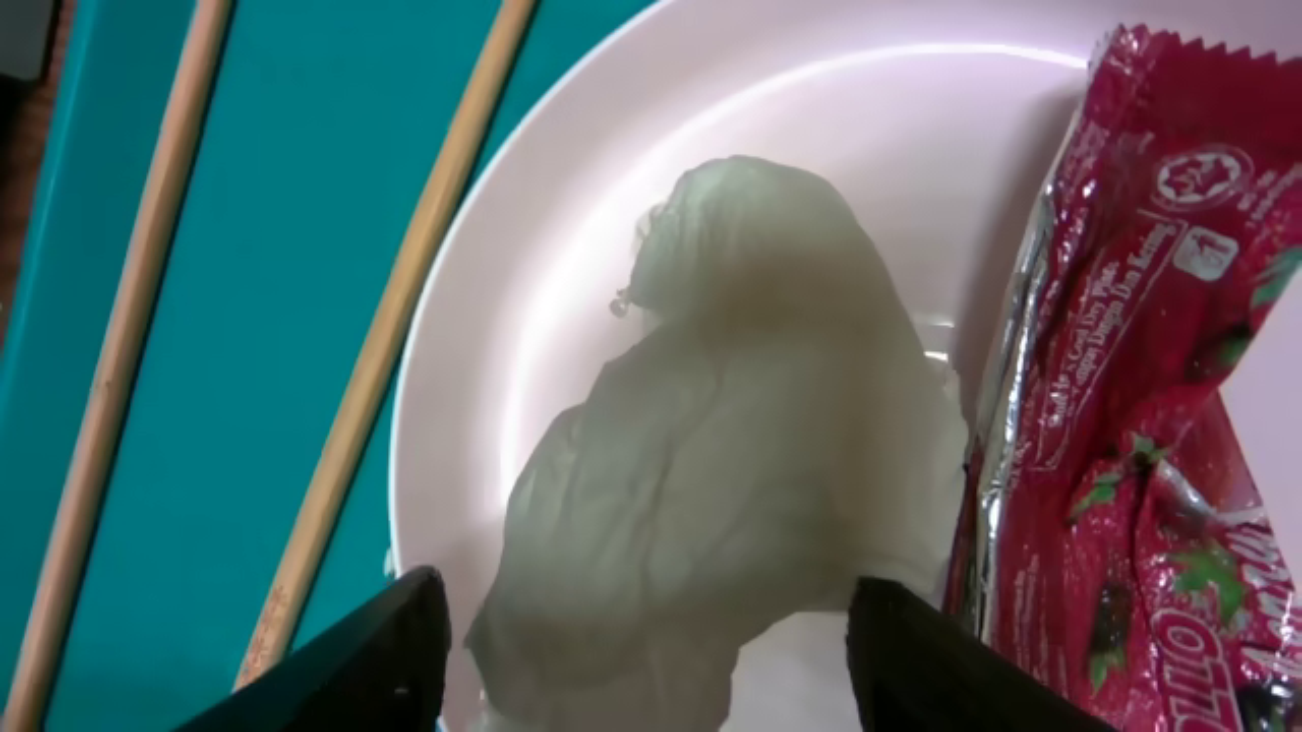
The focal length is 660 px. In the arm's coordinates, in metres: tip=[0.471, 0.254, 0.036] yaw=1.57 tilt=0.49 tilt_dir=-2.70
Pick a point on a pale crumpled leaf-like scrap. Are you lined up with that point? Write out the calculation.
Pale crumpled leaf-like scrap: at (711, 425)
Going straight down, the gripper lands at: (670, 566)
Gap right in the image ≈ 0.007 m
Gap up in the image ≈ 0.024 m
Image right, in the arm's axes = (cos(yaw), sin(yaw)) = (cos(1.57), sin(1.57)) = (0.001, 1.000)
Image up, in the arm's axes = (-sin(yaw), cos(yaw)) = (-1.000, 0.001)
Move = gap right × image right + gap up × image up = 0.007 × (0.001, 1.000) + 0.024 × (-1.000, 0.001) = (-0.024, 0.007) m
Goal = tip + move = (0.471, 0.254) + (-0.024, 0.007) = (0.447, 0.261) m
Distance to move = √((-0.024)² + 0.007²) = 0.025 m
Lined up (within 0.02 m)? 0.025 ≥ 0.02, so no
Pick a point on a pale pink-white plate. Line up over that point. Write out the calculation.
Pale pink-white plate: at (816, 123)
Going straight down, the gripper lands at: (670, 566)
Gap right in the image ≈ 0.025 m
Gap up in the image ≈ 0.076 m
Image right, in the arm's axes = (cos(yaw), sin(yaw)) = (cos(1.57), sin(1.57)) = (0.001, 1.000)
Image up, in the arm's axes = (-sin(yaw), cos(yaw)) = (-1.000, 0.001)
Move = gap right × image right + gap up × image up = 0.025 × (0.001, 1.000) + 0.076 × (-1.000, 0.001) = (-0.076, 0.025) m
Goal = tip + move = (0.471, 0.254) + (-0.076, 0.025) = (0.395, 0.279) m
Distance to move = √((-0.076)² + 0.025²) = 0.080 m
Already lined up (within 0.02 m)? 0.080 ≥ 0.02, so no
